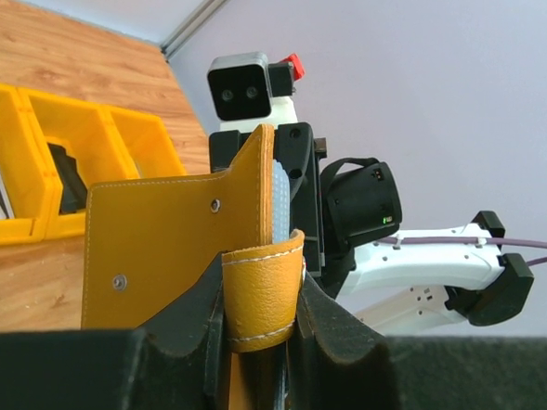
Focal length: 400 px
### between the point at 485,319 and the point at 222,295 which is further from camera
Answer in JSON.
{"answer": "point at 485,319"}

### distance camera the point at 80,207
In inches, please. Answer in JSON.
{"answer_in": 21.0}

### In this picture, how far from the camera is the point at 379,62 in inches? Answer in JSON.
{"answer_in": 33.0}

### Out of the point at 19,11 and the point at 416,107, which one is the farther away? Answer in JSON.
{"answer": "point at 416,107"}

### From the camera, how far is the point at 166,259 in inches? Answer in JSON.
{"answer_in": 6.3}

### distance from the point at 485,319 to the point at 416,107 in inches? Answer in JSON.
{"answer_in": 18.8}

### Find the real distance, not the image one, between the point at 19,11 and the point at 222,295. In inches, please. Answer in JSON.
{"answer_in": 29.9}

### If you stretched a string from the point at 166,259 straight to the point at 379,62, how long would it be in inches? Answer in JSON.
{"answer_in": 31.2}

